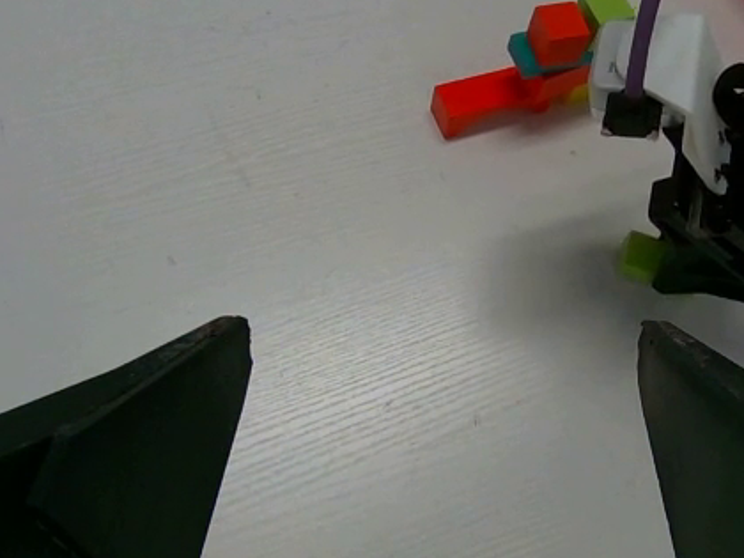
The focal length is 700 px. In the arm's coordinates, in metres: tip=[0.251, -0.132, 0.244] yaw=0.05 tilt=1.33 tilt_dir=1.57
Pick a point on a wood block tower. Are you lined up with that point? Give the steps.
Wood block tower: pixel (546, 64)
Where the gripper would land if it went straight down: (366, 480)
Gap right in the image ≈ 0.084 m
Gap up in the image ≈ 0.225 m
Image right, in the arm's axes = (cos(yaw), sin(yaw)) = (cos(0.05), sin(0.05)) = (0.999, 0.050)
Image up, in the arm's axes = (-sin(yaw), cos(yaw)) = (-0.050, 0.999)
Move = gap right × image right + gap up × image up = 0.084 × (0.999, 0.050) + 0.225 × (-0.050, 0.999) = (0.073, 0.229) m
Target = tip + move = (0.251, -0.132) + (0.073, 0.229) = (0.324, 0.097) m
Length of the move = √(0.073² + 0.229²) = 0.240 m
Lined up (within 0.02 m)? 0.240 ≥ 0.02, so no
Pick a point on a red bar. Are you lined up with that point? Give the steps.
Red bar: pixel (482, 103)
Where the gripper would land if it went straight down: (366, 480)
Gap right in the image ≈ 0.055 m
Gap up in the image ≈ 0.223 m
Image right, in the arm's axes = (cos(yaw), sin(yaw)) = (cos(0.05), sin(0.05)) = (0.999, 0.050)
Image up, in the arm's axes = (-sin(yaw), cos(yaw)) = (-0.050, 0.999)
Move = gap right × image right + gap up × image up = 0.055 × (0.999, 0.050) + 0.223 × (-0.050, 0.999) = (0.044, 0.226) m
Target = tip + move = (0.251, -0.132) + (0.044, 0.226) = (0.295, 0.094) m
Length of the move = √(0.044² + 0.226²) = 0.230 m
Lined up (within 0.02 m)? 0.230 ≥ 0.02, so no
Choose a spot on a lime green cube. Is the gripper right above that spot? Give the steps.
Lime green cube: pixel (606, 4)
Where the gripper would land if it went straight down: (366, 480)
Gap right in the image ≈ 0.114 m
Gap up in the image ≈ 0.254 m
Image right, in the arm's axes = (cos(yaw), sin(yaw)) = (cos(0.05), sin(0.05)) = (0.999, 0.050)
Image up, in the arm's axes = (-sin(yaw), cos(yaw)) = (-0.050, 0.999)
Move = gap right × image right + gap up × image up = 0.114 × (0.999, 0.050) + 0.254 × (-0.050, 0.999) = (0.101, 0.259) m
Target = tip + move = (0.251, -0.132) + (0.101, 0.259) = (0.352, 0.127) m
Length of the move = √(0.101² + 0.259²) = 0.278 m
Lined up (within 0.02 m)? 0.278 ≥ 0.02, so no
